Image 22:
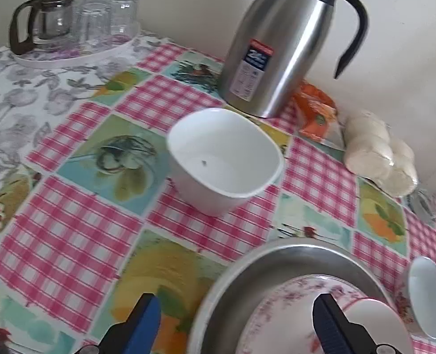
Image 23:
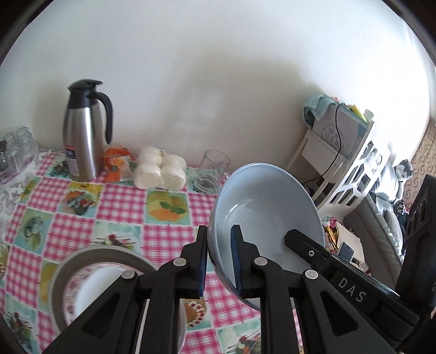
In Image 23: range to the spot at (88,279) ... 18 centimeters
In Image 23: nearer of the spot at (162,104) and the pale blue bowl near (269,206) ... the pale blue bowl near (269,206)
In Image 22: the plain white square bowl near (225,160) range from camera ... 34 centimeters
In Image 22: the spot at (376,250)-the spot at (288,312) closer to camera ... the spot at (288,312)
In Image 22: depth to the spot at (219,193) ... 23 centimeters
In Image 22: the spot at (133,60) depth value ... 44 centimeters
